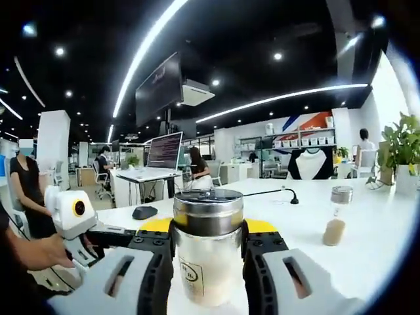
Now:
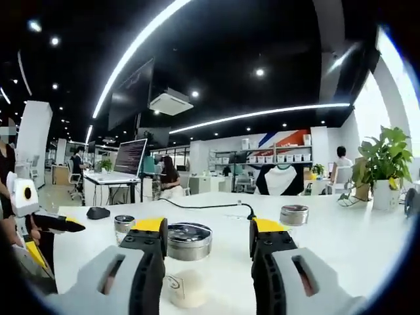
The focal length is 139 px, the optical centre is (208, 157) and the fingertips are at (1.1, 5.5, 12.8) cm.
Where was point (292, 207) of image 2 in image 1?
[341, 188]
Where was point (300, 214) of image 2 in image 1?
[347, 193]
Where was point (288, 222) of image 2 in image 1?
[338, 200]
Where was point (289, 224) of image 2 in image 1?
[338, 202]
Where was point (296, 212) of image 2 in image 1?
[344, 192]
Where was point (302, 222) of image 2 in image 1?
[349, 200]
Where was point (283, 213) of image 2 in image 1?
[334, 193]
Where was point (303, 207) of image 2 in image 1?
[348, 187]
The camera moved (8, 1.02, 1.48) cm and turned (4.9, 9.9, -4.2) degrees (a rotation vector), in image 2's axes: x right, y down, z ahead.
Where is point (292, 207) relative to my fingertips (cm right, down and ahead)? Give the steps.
In image 1: (341, 188)
Lens distortion: too large to triangulate
Depth by eye ≈ 19.9 cm
Right of the camera ≈ 14.7 cm
Down from the camera ≈ 8.9 cm
From the fingertips = (right, down, depth) - fingertips = (14.7, 8.9, 19.9) - (1.1, 5.5, 12.8) = (13.6, 3.4, 7.1) cm
Between the fingers? no
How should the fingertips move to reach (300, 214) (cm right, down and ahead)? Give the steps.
In image 1: (347, 193)
Lens distortion: too large to triangulate
Depth by eye ≈ 17.0 cm
Right of the camera ≈ 14.5 cm
Down from the camera ≈ 9.1 cm
From the fingertips = (right, down, depth) - fingertips = (14.5, 9.1, 17.0) - (1.1, 5.5, 12.8) = (13.4, 3.6, 4.2) cm
Between the fingers? no
